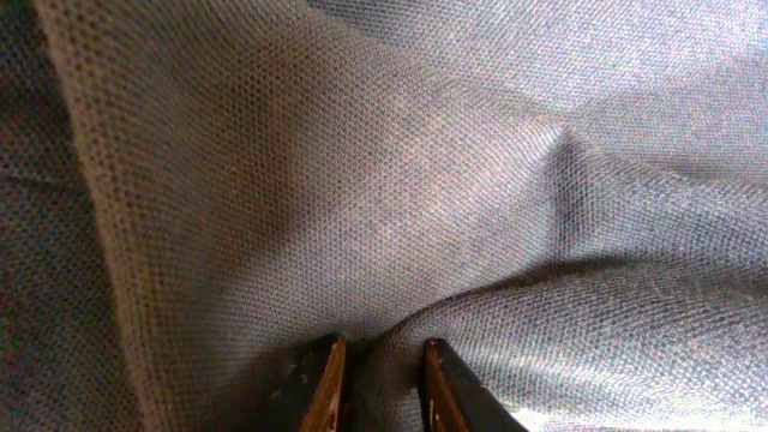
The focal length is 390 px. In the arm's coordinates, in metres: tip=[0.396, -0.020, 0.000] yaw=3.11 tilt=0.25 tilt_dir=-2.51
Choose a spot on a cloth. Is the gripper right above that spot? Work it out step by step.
Cloth: pixel (393, 173)
Where the gripper would land: (381, 354)
Gap right in the image ≈ 0.002 m
Gap up in the image ≈ 0.045 m
Image right, in the arm's axes = (cos(yaw), sin(yaw)) = (cos(3.11), sin(3.11)) = (-1.000, 0.032)
Image up, in the arm's axes = (-sin(yaw), cos(yaw)) = (-0.032, -1.000)
Move = gap right * image right + gap up * image up = 0.002 * (-1.000, 0.032) + 0.045 * (-0.032, -1.000) = (-0.003, -0.045) m
New position = tip + move = (0.396, -0.020) + (-0.003, -0.045) = (0.393, -0.065) m
Length of the move = sqrt((-0.003)^2 + (-0.045)^2) = 0.045 m
Lined up (within 0.02 m)? 0.045 >= 0.02, so no
